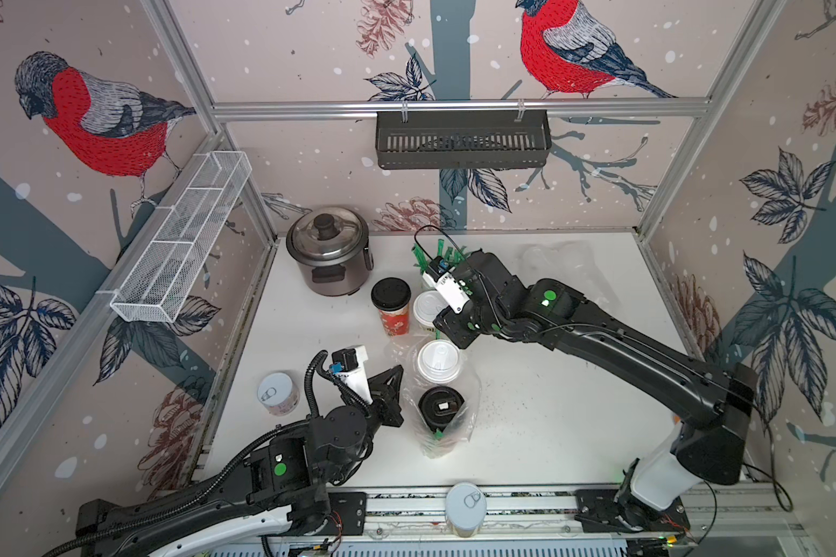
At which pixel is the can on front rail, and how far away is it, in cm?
(465, 503), 71.2 cm
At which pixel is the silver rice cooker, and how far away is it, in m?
(330, 252), 0.936 m
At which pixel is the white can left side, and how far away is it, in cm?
(276, 391), 85.6 cm
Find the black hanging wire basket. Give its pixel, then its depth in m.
(470, 139), 1.081 m
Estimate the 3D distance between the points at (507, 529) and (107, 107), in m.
1.06
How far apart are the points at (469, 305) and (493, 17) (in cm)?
63.0
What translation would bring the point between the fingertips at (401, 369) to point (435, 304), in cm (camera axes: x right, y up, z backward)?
6.2, 10.4, -13.9
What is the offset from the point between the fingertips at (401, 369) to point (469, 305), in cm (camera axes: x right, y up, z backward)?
11.6, 12.5, 8.7
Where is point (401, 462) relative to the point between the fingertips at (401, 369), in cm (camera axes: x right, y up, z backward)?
-0.9, -22.3, -10.9
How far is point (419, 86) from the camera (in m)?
0.94
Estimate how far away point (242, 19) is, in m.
0.82
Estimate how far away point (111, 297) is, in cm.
63.9
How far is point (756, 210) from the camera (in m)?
0.79
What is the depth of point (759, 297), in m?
0.80
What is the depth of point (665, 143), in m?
1.05
